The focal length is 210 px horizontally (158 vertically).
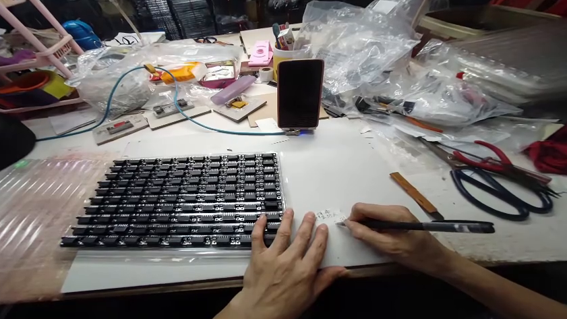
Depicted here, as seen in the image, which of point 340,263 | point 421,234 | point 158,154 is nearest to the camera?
point 421,234

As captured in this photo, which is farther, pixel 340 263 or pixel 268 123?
pixel 268 123

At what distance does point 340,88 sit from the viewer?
0.457m

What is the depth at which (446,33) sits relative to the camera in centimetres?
54.6

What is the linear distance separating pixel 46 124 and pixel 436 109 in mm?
935

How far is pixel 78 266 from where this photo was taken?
0.265 meters

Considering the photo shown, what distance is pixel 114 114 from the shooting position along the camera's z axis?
0.486 metres

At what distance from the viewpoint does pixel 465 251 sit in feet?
1.059

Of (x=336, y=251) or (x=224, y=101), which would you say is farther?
(x=224, y=101)

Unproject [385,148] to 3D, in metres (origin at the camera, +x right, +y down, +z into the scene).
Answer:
(0.185, -0.032, 0.429)

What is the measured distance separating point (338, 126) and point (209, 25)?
2597 millimetres

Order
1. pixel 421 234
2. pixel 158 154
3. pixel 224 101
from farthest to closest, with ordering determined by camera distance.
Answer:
pixel 224 101, pixel 158 154, pixel 421 234

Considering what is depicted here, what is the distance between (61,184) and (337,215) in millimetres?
501

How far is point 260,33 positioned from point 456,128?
3.031ft

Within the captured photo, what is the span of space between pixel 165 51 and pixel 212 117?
0.524 meters

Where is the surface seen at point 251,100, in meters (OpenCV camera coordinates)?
(-0.082, -0.203, 0.514)

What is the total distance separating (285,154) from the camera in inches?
15.92

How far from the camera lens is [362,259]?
0.297 m

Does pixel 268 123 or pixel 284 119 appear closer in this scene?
pixel 284 119

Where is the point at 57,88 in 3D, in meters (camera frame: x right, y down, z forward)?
(-0.600, -0.252, 0.444)

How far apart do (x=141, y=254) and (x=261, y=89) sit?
0.527m

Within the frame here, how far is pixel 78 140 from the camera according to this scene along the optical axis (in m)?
0.437

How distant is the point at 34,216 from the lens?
0.998 ft
